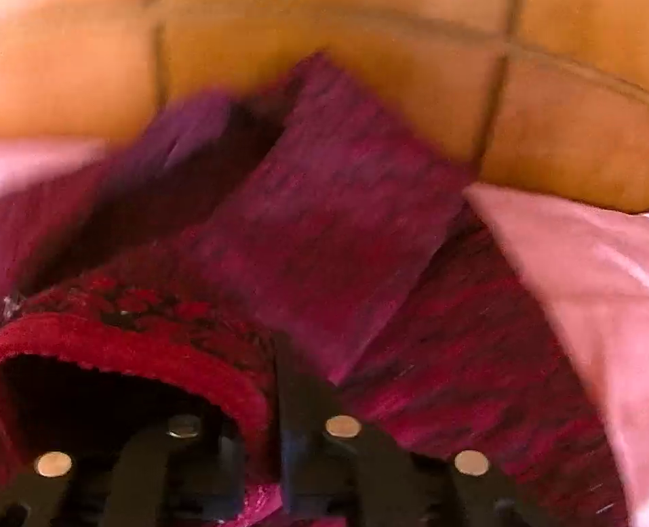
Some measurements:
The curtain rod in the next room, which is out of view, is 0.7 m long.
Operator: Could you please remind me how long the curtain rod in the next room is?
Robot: It is 0.7 m long.
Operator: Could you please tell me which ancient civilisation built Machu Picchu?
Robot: Machu Picchu was built by the Inca civilisation in the fifteenth century.
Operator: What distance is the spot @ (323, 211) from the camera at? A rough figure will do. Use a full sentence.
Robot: Looking through the camera, the spot @ (323, 211) is about 26 cm away.
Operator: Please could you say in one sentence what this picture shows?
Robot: It shows a close view of black gripper parts at a pile of dark red, purple and pink fabric in front of an orange-brown tiled surface.
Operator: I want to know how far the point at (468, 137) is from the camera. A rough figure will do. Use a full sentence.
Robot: Relative to the camera, the point at (468, 137) sits at a depth of 47 cm.
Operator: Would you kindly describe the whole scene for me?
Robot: Dark red and purple fabric lies in a rumpled heap, with lighter pink fabric on either side. Behind it is an orange-brown tiled surface with darker lines between the tiles. Black gripper parts with round, shiny fasteners reach in from the bottom edge.
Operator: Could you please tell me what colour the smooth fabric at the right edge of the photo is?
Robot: The fabric at the right edge is pink.
